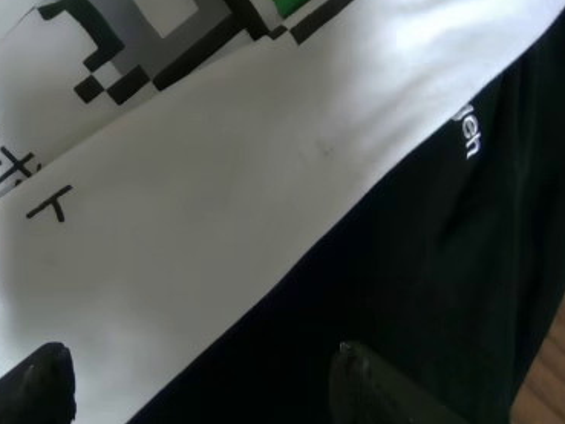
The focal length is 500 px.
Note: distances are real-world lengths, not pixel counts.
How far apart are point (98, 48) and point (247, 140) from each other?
0.166 ft

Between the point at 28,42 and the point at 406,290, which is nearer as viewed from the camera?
the point at 28,42

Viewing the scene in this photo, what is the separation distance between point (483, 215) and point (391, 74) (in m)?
0.063

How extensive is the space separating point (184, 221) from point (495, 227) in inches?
4.60

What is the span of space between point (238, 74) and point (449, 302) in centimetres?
11.2

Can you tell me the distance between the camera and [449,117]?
0.588ft

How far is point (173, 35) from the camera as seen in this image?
0.140 meters

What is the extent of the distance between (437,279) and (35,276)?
135mm

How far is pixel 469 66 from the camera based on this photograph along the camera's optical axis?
0.182 m

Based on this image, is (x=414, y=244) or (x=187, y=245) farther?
(x=414, y=244)

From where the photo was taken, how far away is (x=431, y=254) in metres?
0.185

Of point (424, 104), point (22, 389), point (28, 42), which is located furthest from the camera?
point (424, 104)

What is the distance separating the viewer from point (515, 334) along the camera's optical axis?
0.212 meters

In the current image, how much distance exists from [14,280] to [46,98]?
0.050 m

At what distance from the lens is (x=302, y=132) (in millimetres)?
159

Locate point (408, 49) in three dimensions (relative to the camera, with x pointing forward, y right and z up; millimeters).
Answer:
(173, 41, 55)

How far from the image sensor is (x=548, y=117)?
0.676ft

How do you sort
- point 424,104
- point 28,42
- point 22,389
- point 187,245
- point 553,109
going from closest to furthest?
1. point 22,389
2. point 28,42
3. point 187,245
4. point 424,104
5. point 553,109

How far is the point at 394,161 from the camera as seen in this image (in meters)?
0.172

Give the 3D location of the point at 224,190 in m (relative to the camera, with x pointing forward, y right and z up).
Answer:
(0.149, -0.018, 0.007)

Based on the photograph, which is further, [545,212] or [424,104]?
[545,212]

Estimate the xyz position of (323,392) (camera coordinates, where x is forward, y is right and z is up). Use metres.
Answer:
(0.171, 0.013, -0.060)

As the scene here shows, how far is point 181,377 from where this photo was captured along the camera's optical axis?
0.487 feet
